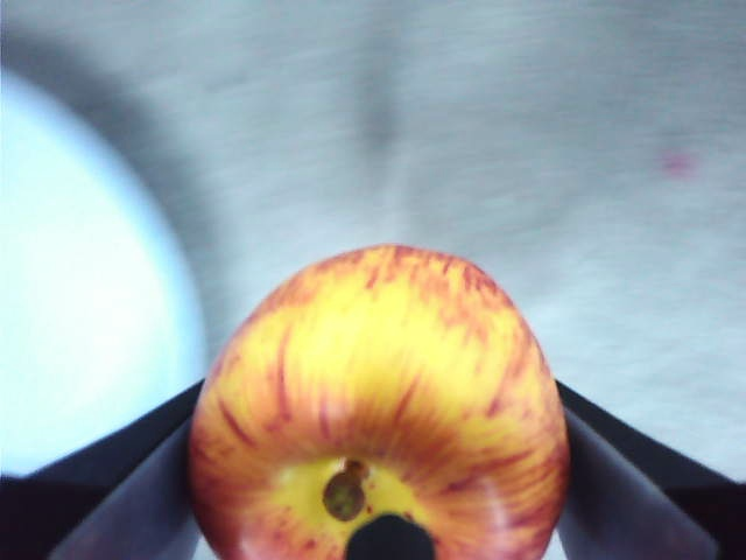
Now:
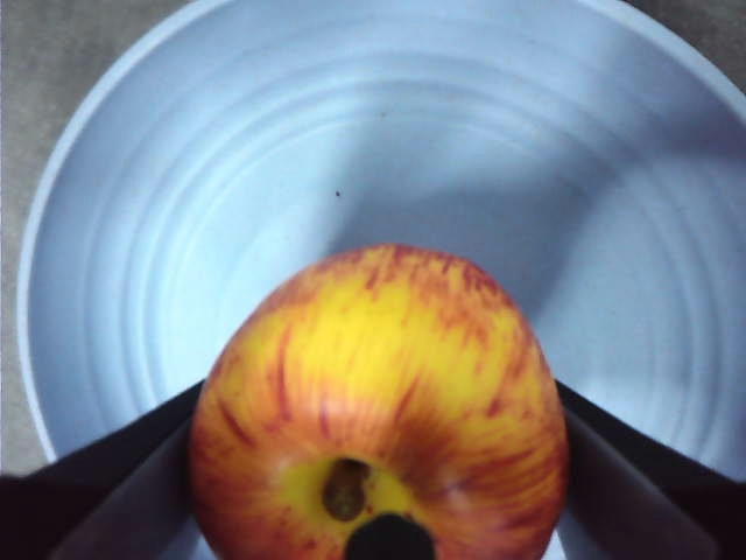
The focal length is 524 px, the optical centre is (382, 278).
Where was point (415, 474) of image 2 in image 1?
moved
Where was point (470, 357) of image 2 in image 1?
moved
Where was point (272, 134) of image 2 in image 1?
out of view
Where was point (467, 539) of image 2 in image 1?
moved
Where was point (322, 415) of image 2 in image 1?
moved
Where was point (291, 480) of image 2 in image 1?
moved
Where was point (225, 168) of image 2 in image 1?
out of view
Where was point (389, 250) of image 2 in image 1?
moved
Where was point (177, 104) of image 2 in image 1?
out of view
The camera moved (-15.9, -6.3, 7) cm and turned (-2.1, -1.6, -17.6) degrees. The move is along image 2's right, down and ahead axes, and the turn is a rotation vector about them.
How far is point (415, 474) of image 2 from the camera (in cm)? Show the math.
Same point in image 1: it moved, so can't triangulate
Estimated depth: about 7.8 cm
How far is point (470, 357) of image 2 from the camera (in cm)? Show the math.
Same point in image 1: it moved, so can't triangulate
Estimated depth: about 8.0 cm
